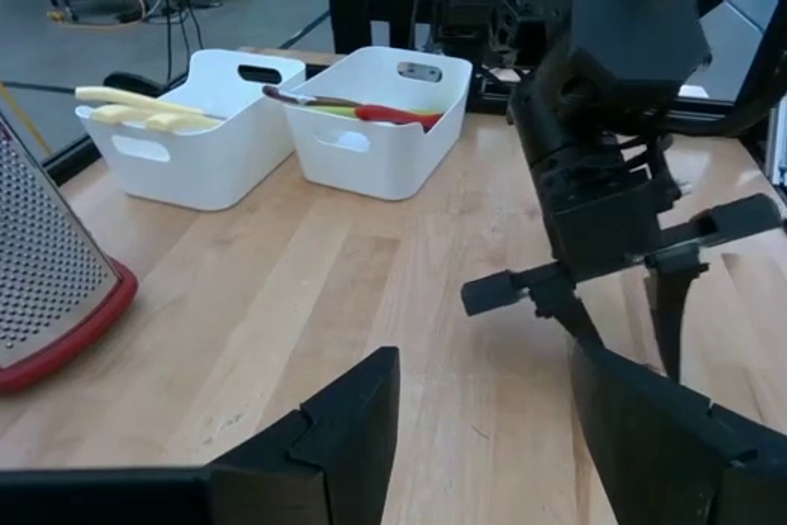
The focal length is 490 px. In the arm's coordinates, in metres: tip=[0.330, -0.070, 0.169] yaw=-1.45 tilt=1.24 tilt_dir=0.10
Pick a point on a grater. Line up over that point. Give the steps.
Grater: at (42, 294)
Where the gripper would land: below the image
Error right in the image ~ -0.236 m
Error up in the image ~ 0.142 m
Image right, in the arm's axes = (cos(yaw), sin(yaw)) = (cos(-1.45), sin(-1.45)) = (0.121, -0.993)
Image up, in the arm's axes = (-sin(yaw), cos(yaw)) = (0.993, 0.121)
Move = error right * image right + error up * image up = -0.236 * (0.121, -0.993) + 0.142 * (0.993, 0.121) = (0.112, 0.252) m
Target = tip + move = (0.330, -0.070) + (0.112, 0.252) = (0.442, 0.182) m
Length of the move = sqrt(0.112**2 + 0.252**2) = 0.276 m
Lined up before the move (within 0.02 m)? 0.276 >= 0.02, so no
